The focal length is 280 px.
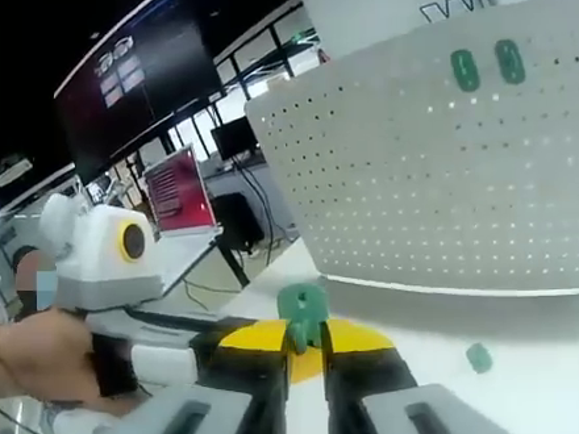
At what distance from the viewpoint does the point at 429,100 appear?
0.828 ft

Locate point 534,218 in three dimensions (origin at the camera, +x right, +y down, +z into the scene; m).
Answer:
(0.285, 0.011, 0.231)

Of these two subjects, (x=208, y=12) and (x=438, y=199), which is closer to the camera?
(x=438, y=199)

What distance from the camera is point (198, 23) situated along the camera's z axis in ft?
1.64

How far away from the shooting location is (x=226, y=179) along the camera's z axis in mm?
2899

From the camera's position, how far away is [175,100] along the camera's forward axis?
0.58 metres

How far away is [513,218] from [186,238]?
0.80 meters

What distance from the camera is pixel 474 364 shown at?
250 mm

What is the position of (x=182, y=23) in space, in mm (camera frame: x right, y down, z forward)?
(-257, -440, 493)

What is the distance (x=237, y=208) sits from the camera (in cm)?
277.7

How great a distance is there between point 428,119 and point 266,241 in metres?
2.71

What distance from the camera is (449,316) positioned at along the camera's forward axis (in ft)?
1.12

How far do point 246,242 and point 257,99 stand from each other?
2473mm

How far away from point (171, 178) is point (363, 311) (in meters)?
0.65

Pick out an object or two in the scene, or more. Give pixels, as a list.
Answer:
- plate [303, 307]

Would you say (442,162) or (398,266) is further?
(398,266)

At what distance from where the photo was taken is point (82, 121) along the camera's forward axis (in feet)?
2.12

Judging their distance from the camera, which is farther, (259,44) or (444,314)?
(259,44)
